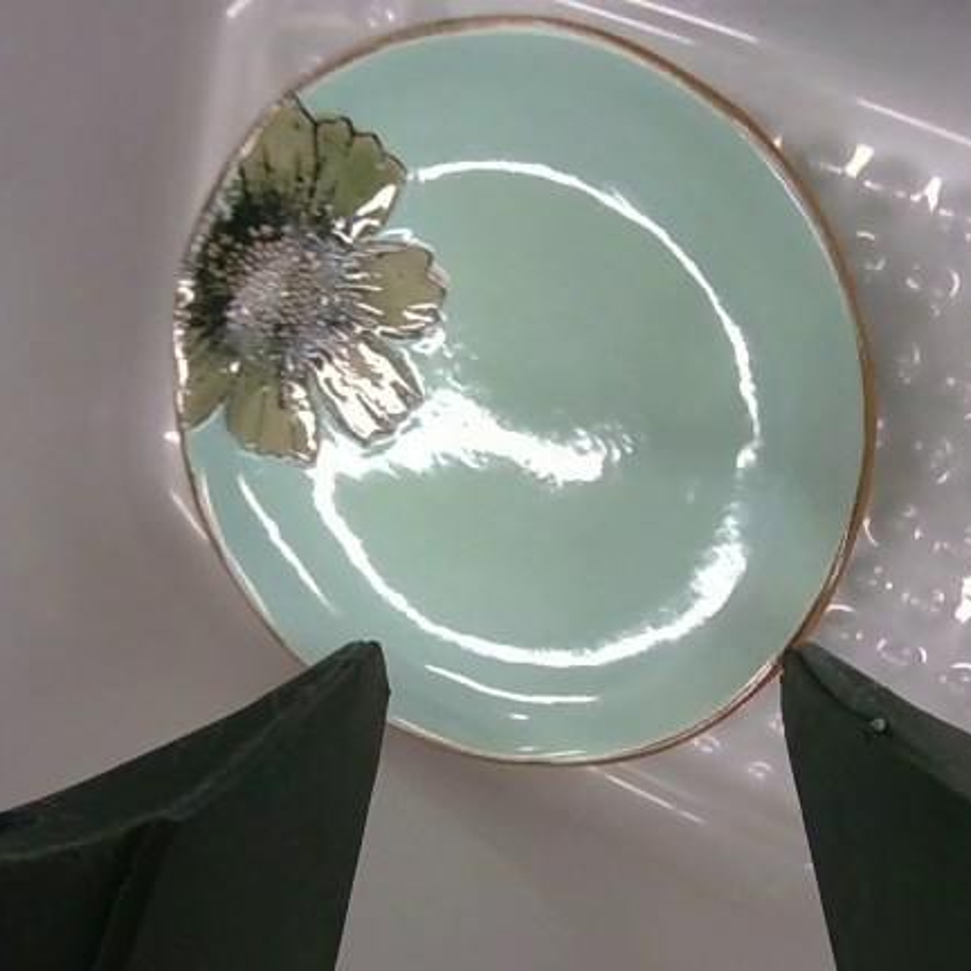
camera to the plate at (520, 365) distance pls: 240 millimetres
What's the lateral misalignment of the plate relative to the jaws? left: 17 millimetres
